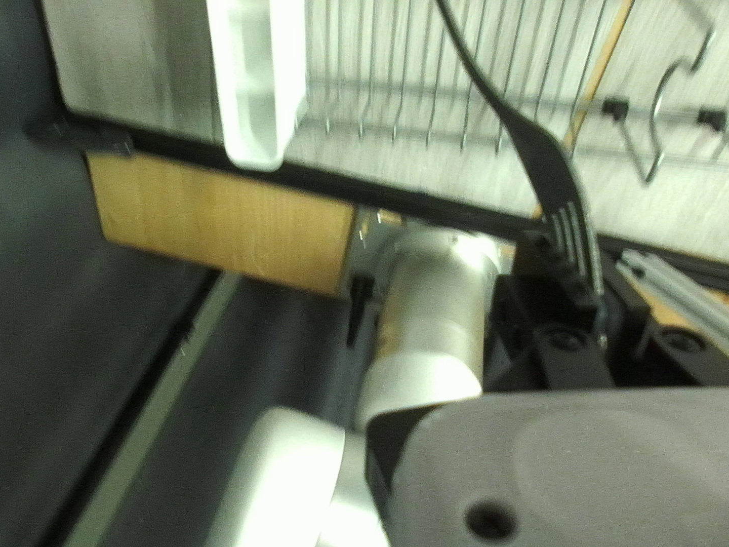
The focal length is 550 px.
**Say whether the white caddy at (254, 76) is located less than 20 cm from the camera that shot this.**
No.

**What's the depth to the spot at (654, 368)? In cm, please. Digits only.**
11.5

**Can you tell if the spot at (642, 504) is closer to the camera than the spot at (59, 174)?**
Yes.

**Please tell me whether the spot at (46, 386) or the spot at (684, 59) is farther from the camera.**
spot at (46, 386)

